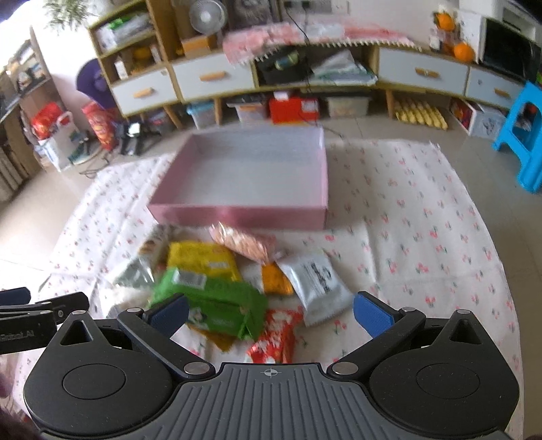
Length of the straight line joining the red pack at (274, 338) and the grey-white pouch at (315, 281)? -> About 7.4 centimeters, straight-line.
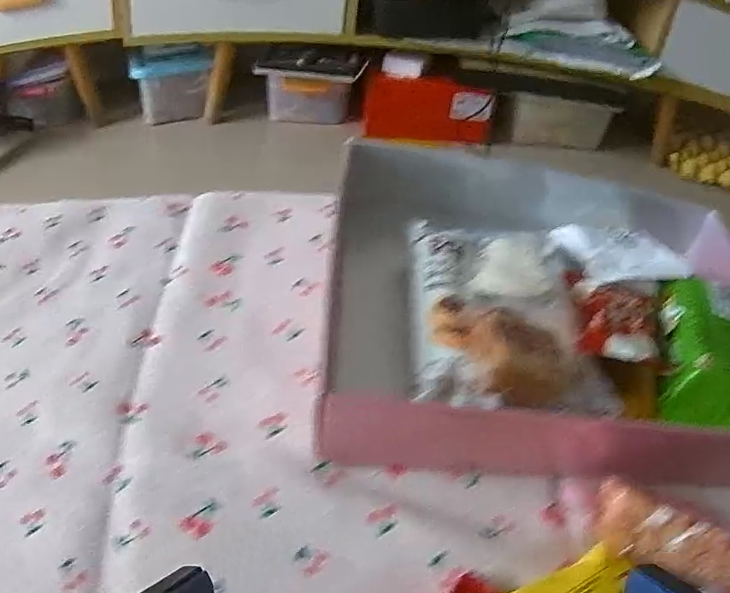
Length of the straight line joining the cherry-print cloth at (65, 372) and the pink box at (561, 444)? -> About 23.0 centimeters, straight-line.
